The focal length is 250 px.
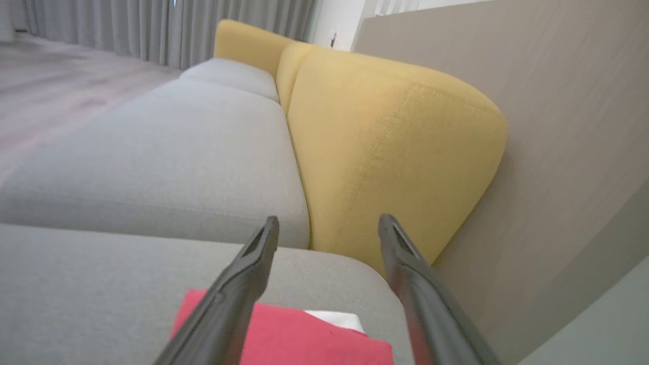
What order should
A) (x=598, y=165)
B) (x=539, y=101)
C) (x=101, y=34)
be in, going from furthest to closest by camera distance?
1. (x=101, y=34)
2. (x=539, y=101)
3. (x=598, y=165)

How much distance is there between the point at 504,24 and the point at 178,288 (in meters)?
0.825

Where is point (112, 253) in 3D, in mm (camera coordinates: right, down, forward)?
(-255, 62, 293)

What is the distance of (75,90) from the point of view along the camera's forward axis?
61.03 inches

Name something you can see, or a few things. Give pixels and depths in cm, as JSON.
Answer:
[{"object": "beige wall panel", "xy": [557, 126], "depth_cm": 43.4}, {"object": "garment", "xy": [304, 340], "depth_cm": 20.7}]

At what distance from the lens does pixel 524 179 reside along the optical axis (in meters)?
0.482

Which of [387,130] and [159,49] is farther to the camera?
[159,49]

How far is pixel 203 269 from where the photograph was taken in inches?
12.33

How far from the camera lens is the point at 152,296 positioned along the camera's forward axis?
0.846ft

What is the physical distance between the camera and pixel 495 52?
0.575 meters

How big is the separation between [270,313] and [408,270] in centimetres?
17.2

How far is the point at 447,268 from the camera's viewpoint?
0.623 m

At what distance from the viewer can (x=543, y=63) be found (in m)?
0.467

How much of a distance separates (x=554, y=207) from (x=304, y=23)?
3.404m

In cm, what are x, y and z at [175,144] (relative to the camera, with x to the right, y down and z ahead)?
(-34.5, -13.5, 57.1)

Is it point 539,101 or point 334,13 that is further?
point 334,13

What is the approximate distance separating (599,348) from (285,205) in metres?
0.664

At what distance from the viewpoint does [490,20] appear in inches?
23.52
